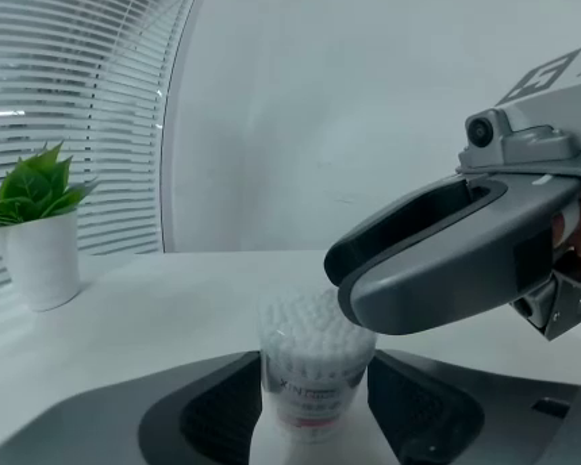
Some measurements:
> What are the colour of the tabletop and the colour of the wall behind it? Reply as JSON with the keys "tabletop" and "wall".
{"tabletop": "white", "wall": "white"}
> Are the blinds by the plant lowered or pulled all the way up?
The blinds are lowered, with their slats covering the window.
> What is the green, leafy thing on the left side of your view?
It is a small plant in a white pot.
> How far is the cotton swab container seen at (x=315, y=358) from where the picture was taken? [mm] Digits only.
66
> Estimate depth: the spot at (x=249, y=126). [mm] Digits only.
676
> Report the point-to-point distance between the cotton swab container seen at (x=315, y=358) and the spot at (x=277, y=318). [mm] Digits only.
24
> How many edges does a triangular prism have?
A triangular prism has nine edges.
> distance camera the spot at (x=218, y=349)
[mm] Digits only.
152
